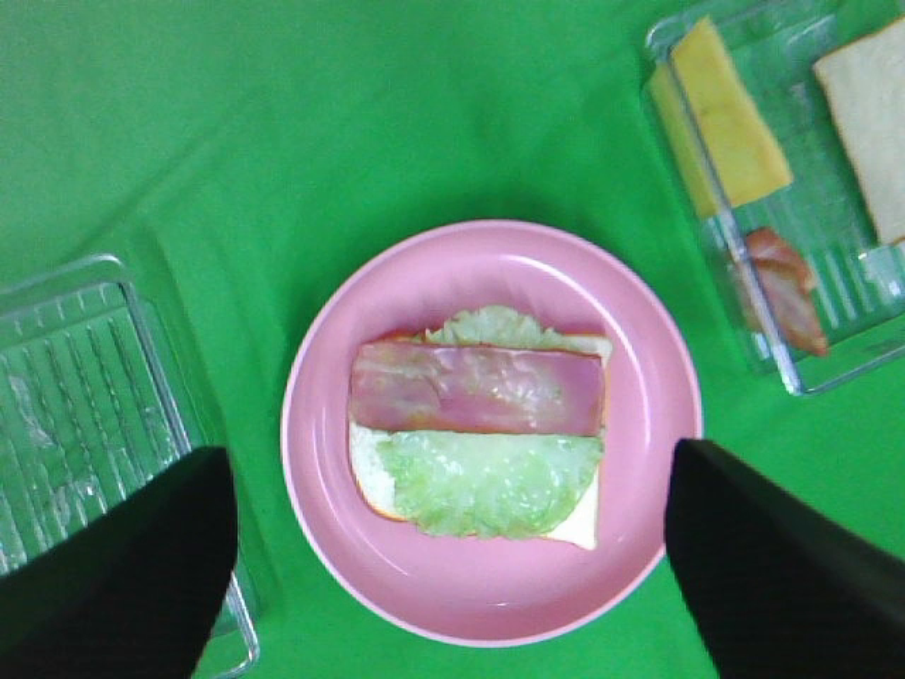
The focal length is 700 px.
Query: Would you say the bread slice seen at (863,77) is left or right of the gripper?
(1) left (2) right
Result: (2)
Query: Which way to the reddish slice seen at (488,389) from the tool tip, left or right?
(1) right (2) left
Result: (1)
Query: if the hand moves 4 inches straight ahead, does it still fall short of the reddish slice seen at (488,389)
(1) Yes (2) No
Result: (1)
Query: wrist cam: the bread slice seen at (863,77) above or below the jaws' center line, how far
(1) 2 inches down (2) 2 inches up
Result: (2)
